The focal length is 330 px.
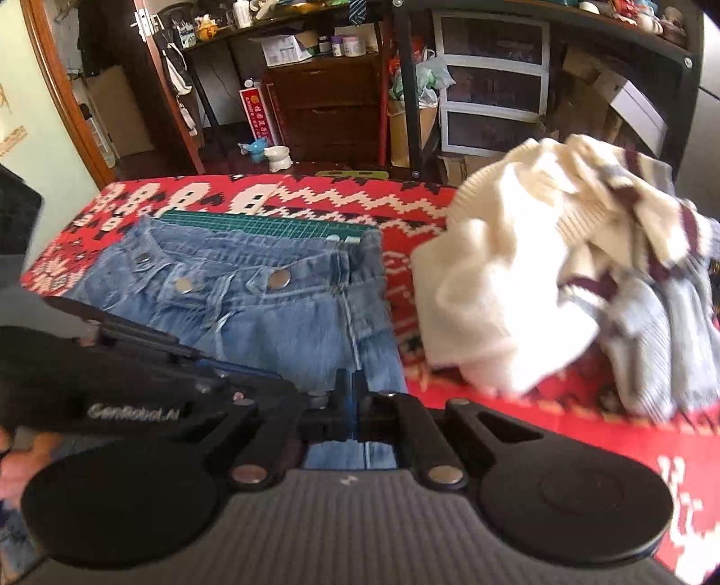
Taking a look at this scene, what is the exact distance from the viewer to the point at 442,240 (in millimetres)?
198

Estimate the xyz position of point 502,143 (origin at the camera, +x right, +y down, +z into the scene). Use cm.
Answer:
(67.5, -66.2, 123.0)

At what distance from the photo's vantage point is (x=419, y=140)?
1090mm

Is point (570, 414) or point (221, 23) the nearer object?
point (570, 414)

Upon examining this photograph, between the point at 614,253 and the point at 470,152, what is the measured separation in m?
1.37

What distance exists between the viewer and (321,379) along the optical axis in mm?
206

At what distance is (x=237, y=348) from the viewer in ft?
0.76

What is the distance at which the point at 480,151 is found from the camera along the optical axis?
1.30 metres

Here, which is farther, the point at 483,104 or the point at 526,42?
the point at 483,104

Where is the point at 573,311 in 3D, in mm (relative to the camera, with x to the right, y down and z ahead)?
(132, 9, 162)

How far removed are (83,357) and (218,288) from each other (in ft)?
0.62

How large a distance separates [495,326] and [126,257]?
1.343 feet

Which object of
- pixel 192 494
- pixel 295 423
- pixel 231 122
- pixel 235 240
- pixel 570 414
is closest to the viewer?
pixel 192 494

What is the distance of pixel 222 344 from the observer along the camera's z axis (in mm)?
235

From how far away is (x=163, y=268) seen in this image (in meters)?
0.32

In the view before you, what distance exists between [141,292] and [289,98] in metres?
1.30

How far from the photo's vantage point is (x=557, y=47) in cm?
78.8

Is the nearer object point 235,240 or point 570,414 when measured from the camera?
point 570,414

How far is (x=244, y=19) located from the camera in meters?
1.02

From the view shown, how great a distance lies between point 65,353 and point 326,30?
156.8cm

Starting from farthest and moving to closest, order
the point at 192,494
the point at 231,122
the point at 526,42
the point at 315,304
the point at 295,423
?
the point at 231,122 > the point at 526,42 > the point at 315,304 > the point at 295,423 > the point at 192,494

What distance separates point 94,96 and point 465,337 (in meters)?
3.40

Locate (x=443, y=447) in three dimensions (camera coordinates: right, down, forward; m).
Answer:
(0.021, 0.033, 0.065)
